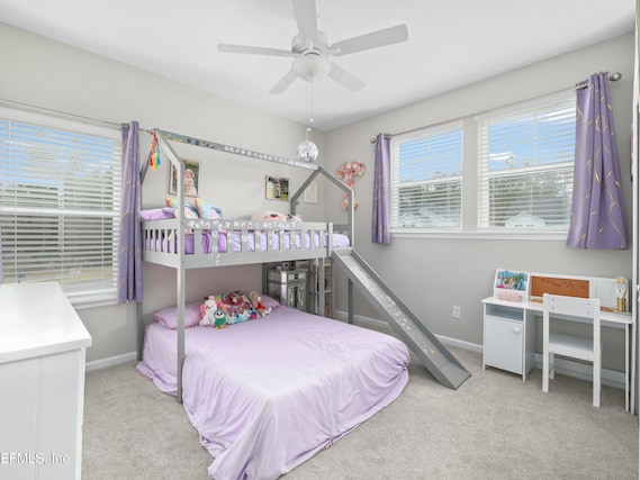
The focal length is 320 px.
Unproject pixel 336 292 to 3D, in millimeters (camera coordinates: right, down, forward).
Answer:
(235, 762, 4617)

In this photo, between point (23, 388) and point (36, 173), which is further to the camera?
point (36, 173)

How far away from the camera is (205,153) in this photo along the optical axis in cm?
342

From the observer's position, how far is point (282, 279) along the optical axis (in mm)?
3854

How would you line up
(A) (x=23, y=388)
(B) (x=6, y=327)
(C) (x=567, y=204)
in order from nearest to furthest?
1. (A) (x=23, y=388)
2. (B) (x=6, y=327)
3. (C) (x=567, y=204)

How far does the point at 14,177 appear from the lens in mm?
2328

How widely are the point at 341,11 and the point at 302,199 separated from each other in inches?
99.3

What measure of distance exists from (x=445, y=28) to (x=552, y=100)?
4.11 ft

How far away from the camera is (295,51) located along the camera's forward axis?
2.06 m

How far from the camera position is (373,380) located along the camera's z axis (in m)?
2.25

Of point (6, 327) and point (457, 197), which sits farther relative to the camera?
point (457, 197)

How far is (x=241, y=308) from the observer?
10.2ft

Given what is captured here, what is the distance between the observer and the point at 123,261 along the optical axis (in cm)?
270

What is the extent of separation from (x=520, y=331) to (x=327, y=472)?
1.96m

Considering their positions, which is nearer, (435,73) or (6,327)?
(6,327)

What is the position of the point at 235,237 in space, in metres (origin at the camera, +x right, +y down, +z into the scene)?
(-0.68, -0.02, 2.55)

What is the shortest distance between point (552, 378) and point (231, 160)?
373cm

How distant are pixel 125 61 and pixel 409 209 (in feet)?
10.7

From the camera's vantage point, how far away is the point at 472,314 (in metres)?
3.36

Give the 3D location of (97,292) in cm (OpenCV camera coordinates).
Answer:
(-195, 46, 272)

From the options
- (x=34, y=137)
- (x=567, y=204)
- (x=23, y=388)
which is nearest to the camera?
(x=23, y=388)

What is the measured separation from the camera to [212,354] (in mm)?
2163

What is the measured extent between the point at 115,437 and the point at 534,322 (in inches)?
134
